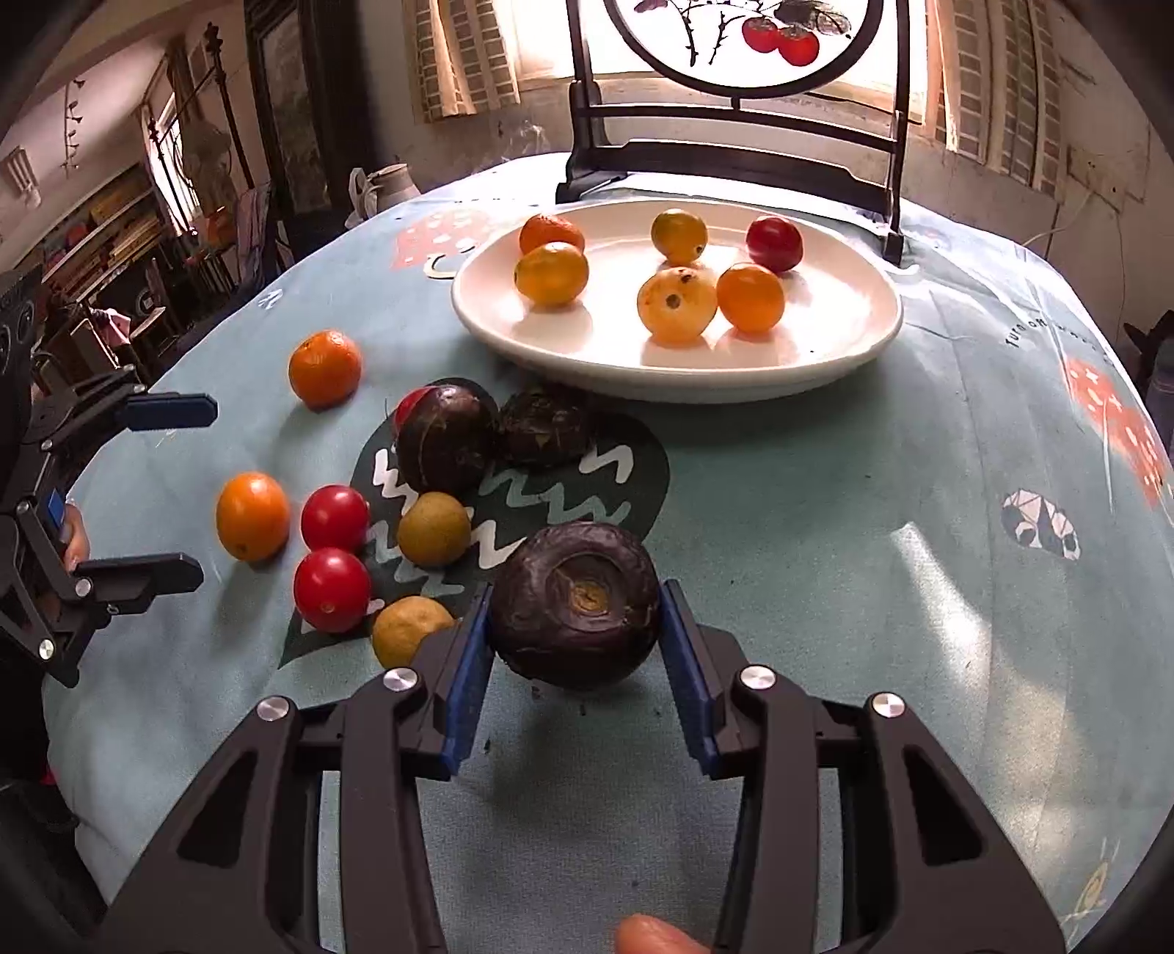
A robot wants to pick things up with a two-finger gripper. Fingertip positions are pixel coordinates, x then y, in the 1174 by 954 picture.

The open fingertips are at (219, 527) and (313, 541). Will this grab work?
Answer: Yes

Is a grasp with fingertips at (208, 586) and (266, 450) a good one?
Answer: No

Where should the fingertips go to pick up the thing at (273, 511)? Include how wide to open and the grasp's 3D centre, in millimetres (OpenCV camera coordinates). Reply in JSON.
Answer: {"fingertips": [[230, 609], [295, 457]], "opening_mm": 82, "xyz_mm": [-144, 22, 166]}

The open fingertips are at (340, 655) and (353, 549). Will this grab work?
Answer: Yes

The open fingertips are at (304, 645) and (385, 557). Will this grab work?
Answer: Yes

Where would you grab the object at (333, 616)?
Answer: [[293, 606], [396, 589]]

